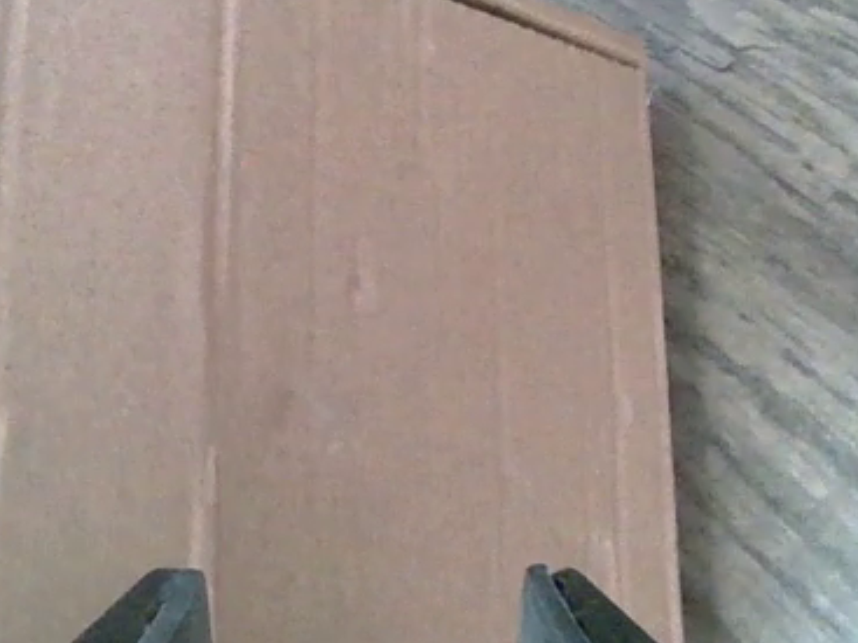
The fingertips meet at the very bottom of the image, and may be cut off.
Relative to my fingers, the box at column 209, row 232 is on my left.
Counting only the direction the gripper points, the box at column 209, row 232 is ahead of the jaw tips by 4.2 centimeters.
